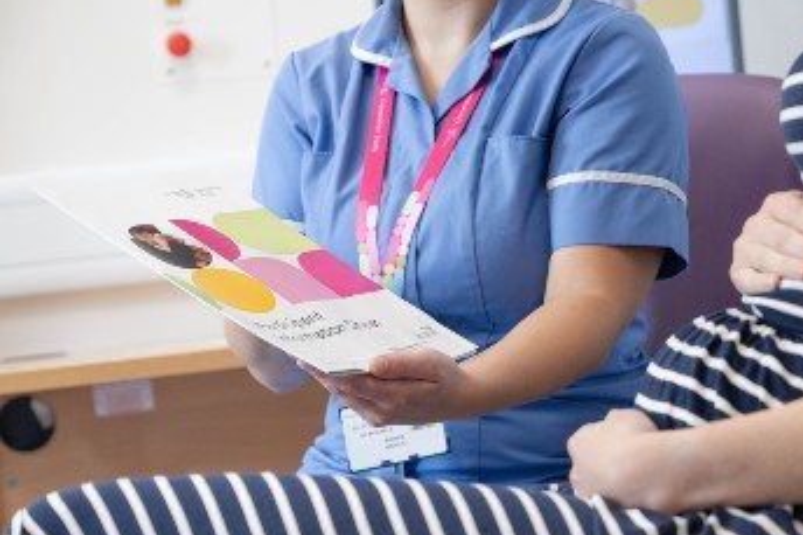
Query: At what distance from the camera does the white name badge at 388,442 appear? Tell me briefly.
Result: Close to 1.78 m.
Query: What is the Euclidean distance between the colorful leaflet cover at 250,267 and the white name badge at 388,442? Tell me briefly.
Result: The distance is about 0.27 m.
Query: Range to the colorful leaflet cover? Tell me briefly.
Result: Approximately 1.55 m.
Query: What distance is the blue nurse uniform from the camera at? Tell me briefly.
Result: Somewhere near 1.76 m.
